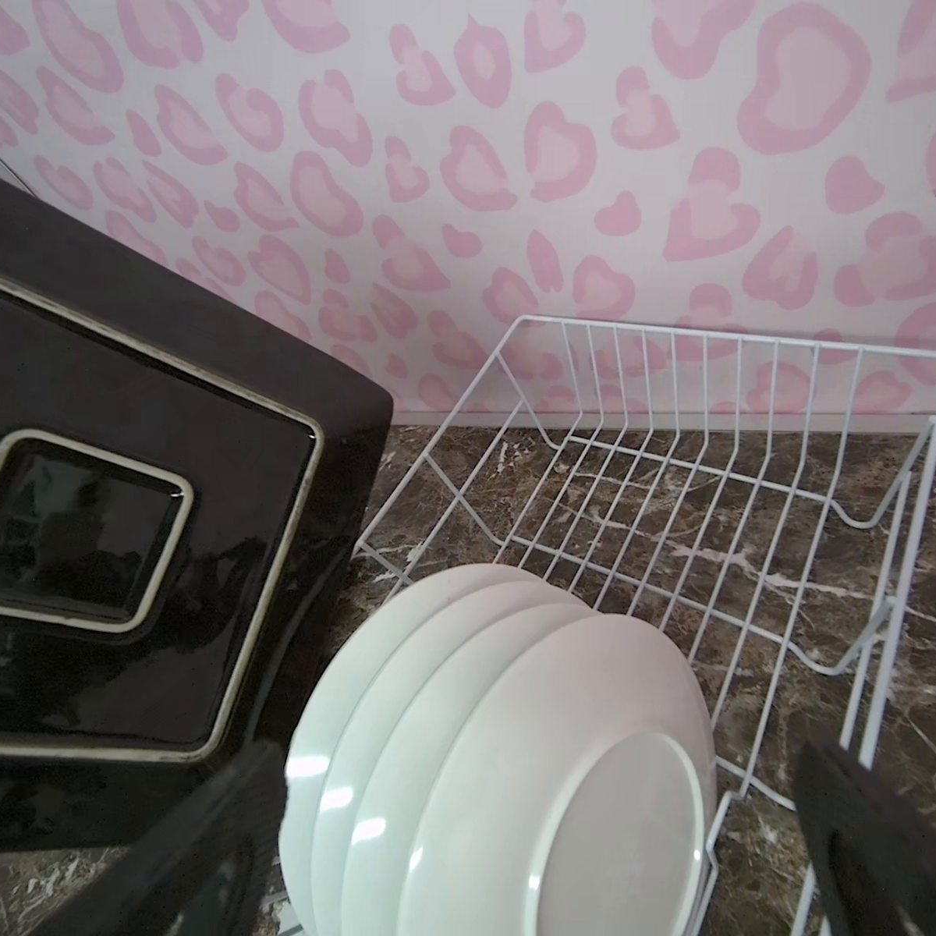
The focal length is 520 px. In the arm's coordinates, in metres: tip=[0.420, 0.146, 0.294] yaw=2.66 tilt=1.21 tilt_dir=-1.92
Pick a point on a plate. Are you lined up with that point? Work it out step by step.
Plate: pixel (564, 824)
Going straight down, the gripper lands at: (681, 891)
Offset right in the picture ≈ -0.030 m
Offset up in the picture ≈ 0.012 m
Picture right, in the arm's axes = (cos(yaw), sin(yaw)) = (cos(2.66), sin(2.66)) = (-0.886, 0.463)
Picture up, in the arm's axes = (-sin(yaw), cos(yaw)) = (-0.463, -0.886)
Move = offset right × picture right + offset up × picture up = -0.030 × (-0.886, 0.463) + 0.012 × (-0.463, -0.886) = (0.021, -0.025) m
Target = tip + move = (0.420, 0.146) + (0.021, -0.025) = (0.441, 0.121) m
Distance to move = √(0.021² + (-0.025)²) = 0.033 m
Lined up (within 0.02 m)? 0.033 ≥ 0.02, so no
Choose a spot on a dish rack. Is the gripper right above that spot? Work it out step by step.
Dish rack: pixel (689, 440)
Going straight down, the gripper lands at: (681, 891)
Offset right in the picture ≈ 0.052 m
Offset up in the picture ≈ 0.324 m
Picture right, in the arm's axes = (cos(yaw), sin(yaw)) = (cos(2.66), sin(2.66)) = (-0.886, 0.463)
Picture up, in the arm's axes = (-sin(yaw), cos(yaw)) = (-0.463, -0.886)
Move = offset right × picture right + offset up × picture up = 0.052 × (-0.886, 0.463) + 0.324 × (-0.463, -0.886) = (-0.196, -0.263) m
Target = tip + move = (0.420, 0.146) + (-0.196, -0.263) = (0.224, -0.117) m
Distance to move = √((-0.196)² + (-0.263)²) = 0.328 m
Lined up (within 0.02 m)? 0.328 ≥ 0.02, so no
